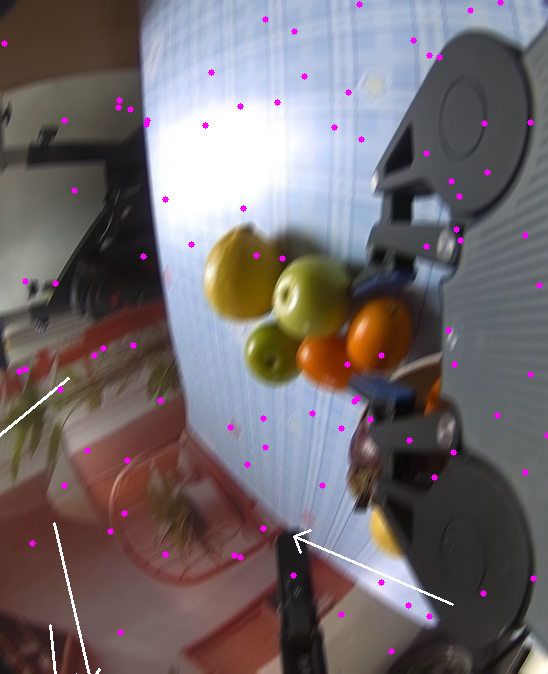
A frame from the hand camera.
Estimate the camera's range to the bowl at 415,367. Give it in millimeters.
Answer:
141
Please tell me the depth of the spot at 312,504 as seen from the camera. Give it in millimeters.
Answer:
349
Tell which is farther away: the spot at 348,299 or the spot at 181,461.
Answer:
spot at 181,461
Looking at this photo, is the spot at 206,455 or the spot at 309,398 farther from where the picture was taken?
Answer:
spot at 206,455
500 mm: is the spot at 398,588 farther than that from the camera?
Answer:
no
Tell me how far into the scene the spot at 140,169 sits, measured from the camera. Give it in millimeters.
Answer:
776
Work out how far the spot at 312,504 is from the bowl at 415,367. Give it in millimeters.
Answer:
280
